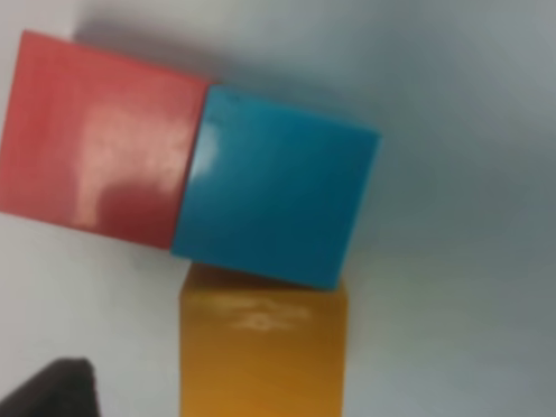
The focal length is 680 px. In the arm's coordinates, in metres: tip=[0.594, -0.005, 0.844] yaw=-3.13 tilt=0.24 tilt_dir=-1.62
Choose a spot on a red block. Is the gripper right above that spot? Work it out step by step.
Red block: at (102, 126)
Going straight down, the gripper lands at: (316, 308)
Error right in the picture ~ -0.048 m
Error up in the picture ~ 0.043 m
Picture right, in the arm's axes = (cos(yaw), sin(yaw)) = (cos(-3.13), sin(-3.13)) = (-1.000, -0.012)
Picture up, in the arm's axes = (-sin(yaw), cos(yaw)) = (0.012, -1.000)
Move = error right * picture right + error up * picture up = -0.048 * (-1.000, -0.012) + 0.043 * (0.012, -1.000) = (0.049, -0.042) m
Target = tip + move = (0.594, -0.005) + (0.049, -0.042) = (0.643, -0.047) m
Distance to move = sqrt(0.049**2 + (-0.042)**2) = 0.065 m
Lined up (within 0.02 m)? 0.065 >= 0.02, so no
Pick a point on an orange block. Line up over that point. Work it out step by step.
Orange block: at (261, 339)
Going straight down, the gripper lands at: (316, 308)
Error right in the picture ~ -0.013 m
Error up in the picture ~ -0.008 m
Picture right, in the arm's axes = (cos(yaw), sin(yaw)) = (cos(-3.13), sin(-3.13)) = (-1.000, -0.012)
Picture up, in the arm's axes = (-sin(yaw), cos(yaw)) = (0.012, -1.000)
Move = error right * picture right + error up * picture up = -0.013 * (-1.000, -0.012) + (-0.008) * (0.012, -1.000) = (0.013, 0.008) m
Target = tip + move = (0.594, -0.005) + (0.013, 0.008) = (0.607, 0.003) m
Distance to move = sqrt(0.013**2 + 0.008**2) = 0.015 m
Lined up before moving (within 0.02 m)? 0.015 < 0.02, so yes
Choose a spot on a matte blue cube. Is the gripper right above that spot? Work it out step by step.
Matte blue cube: at (279, 173)
Going straight down, the gripper lands at: (316, 308)
Error right in the picture ~ -0.010 m
Error up in the picture ~ 0.033 m
Picture right, in the arm's axes = (cos(yaw), sin(yaw)) = (cos(-3.13), sin(-3.13)) = (-1.000, -0.012)
Picture up, in the arm's axes = (-sin(yaw), cos(yaw)) = (0.012, -1.000)
Move = error right * picture right + error up * picture up = -0.010 * (-1.000, -0.012) + 0.033 * (0.012, -1.000) = (0.010, -0.033) m
Target = tip + move = (0.594, -0.005) + (0.010, -0.033) = (0.604, -0.038) m
Distance to move = sqrt(0.010**2 + (-0.033)**2) = 0.034 m
Lined up (within 0.02 m)? 0.034 >= 0.02, so no
